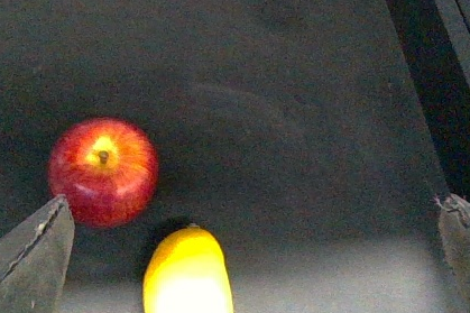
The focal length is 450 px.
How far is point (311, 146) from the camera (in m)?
0.41
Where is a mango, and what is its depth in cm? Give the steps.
Pixel: (190, 304)
Edges: (143, 304), (231, 295)
Size in the image = √((231 - 143)² + (304 - 295)²) = 88 px
Real size ≈ 5.9 cm
Depth = focal length × real size / size in the image = 450 × 5.9 / 88 = 30.2 cm
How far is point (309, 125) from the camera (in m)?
0.42
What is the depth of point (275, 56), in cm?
45.5
